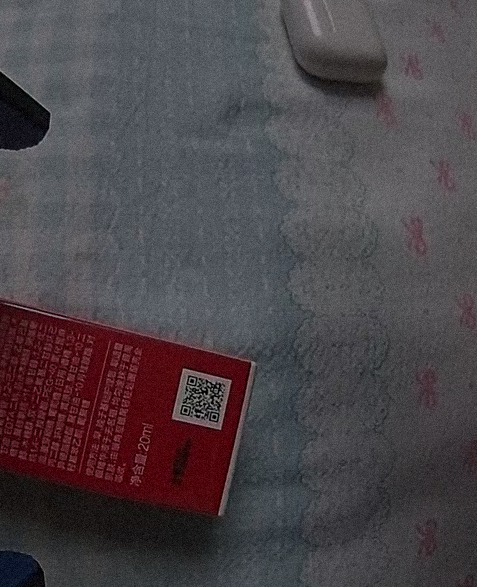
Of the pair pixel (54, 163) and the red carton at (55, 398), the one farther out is pixel (54, 163).
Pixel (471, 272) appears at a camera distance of 0.190 metres.
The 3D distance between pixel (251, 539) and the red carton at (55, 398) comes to 0.086 metres.
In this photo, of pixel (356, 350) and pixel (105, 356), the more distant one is pixel (356, 350).
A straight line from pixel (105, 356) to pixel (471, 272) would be 0.156 metres long.
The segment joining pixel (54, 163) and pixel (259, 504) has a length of 0.136 metres.
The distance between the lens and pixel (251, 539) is 0.146 metres.
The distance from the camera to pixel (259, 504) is 0.150 metres.
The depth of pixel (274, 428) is 0.156 metres.
